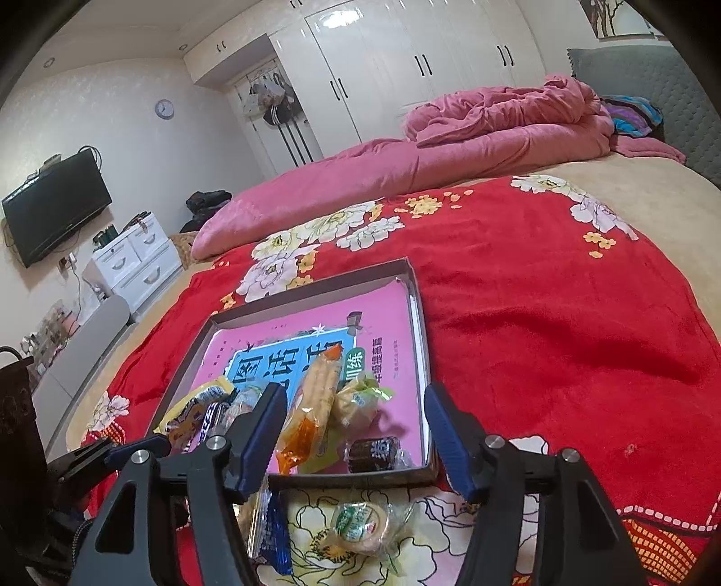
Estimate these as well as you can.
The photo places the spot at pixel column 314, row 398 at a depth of 172 millimetres.
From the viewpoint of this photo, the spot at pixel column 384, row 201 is 511 millimetres away.
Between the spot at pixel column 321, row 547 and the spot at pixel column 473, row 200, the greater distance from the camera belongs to the spot at pixel column 473, row 200.
